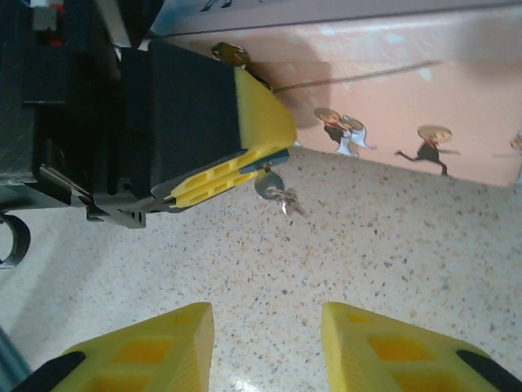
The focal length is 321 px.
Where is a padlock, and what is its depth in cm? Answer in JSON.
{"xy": [229, 54], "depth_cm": 14.5}
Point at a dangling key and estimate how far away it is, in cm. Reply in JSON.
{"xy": [275, 190], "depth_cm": 14.7}
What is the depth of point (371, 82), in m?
0.120
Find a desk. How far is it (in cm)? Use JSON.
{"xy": [392, 262], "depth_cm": 19.0}
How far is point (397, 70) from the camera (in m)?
0.109
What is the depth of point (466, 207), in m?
0.178
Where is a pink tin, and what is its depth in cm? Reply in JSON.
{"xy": [408, 98], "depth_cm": 11.8}
